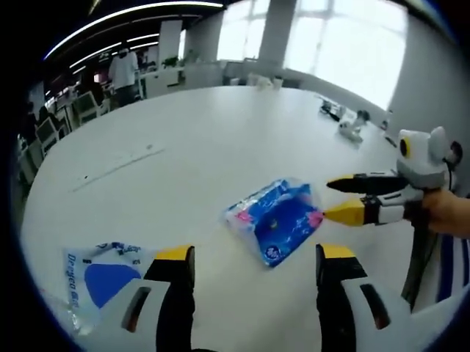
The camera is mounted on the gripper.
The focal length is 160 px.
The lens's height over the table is 20 centimeters.
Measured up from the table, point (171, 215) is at 0 centimeters.
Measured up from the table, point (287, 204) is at 2 centimeters.
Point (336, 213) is 8 centimeters above the table.
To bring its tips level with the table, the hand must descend 8 centimeters.
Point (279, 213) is 2 centimeters above the table.
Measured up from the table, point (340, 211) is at 9 centimeters.
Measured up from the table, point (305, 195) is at 3 centimeters.
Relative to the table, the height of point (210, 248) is 0 centimeters.
